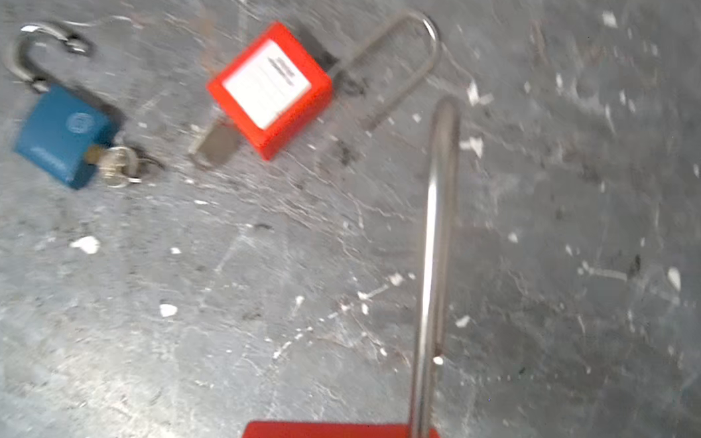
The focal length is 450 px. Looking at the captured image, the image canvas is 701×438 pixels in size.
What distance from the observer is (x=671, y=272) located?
0.713 ft

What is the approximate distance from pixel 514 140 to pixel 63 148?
0.711 feet

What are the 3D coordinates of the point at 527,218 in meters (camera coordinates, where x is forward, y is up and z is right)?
(0.222, -0.001, 0.085)

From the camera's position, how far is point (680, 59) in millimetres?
236

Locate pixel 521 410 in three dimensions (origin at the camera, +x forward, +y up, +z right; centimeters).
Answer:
(20.6, -8.5, 8.0)

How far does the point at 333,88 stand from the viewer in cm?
23.4

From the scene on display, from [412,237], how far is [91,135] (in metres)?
0.16

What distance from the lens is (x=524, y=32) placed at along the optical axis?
239mm

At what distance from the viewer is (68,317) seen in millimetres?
214

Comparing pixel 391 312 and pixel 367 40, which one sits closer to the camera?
pixel 391 312

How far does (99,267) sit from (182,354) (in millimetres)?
59

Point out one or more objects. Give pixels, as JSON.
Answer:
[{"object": "shackle", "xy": [434, 289]}]

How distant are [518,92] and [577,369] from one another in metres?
0.13

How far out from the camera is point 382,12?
241 millimetres

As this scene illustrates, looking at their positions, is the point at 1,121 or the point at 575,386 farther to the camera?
the point at 1,121

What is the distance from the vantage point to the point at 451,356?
8.28 inches

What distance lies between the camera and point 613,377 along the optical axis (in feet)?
0.69
